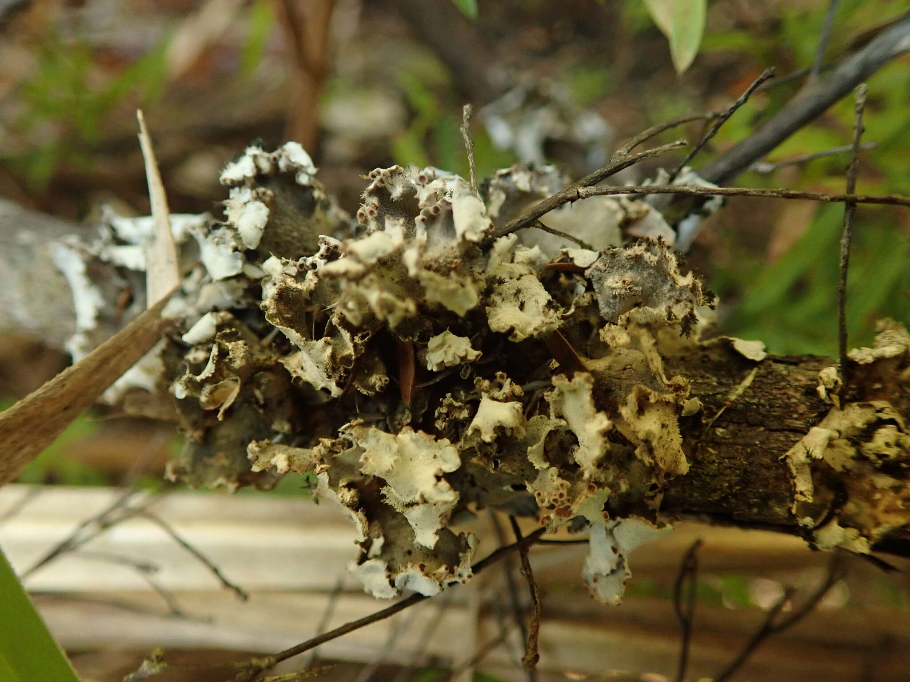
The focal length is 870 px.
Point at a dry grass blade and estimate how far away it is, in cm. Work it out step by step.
Pixel: (161, 227)
Endpoints: (139, 109), (163, 296)
Apparent size = sqrt((163 - 139)^2 + (296 - 109)^2) = 189 px
Actual size: about 2.8 cm
Depth = focal length * actual size / apparent size = 870 * 2.8 / 189 = 12.9 cm
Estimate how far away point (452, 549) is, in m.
0.11
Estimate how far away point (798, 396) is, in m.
0.11
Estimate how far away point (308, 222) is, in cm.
12.1
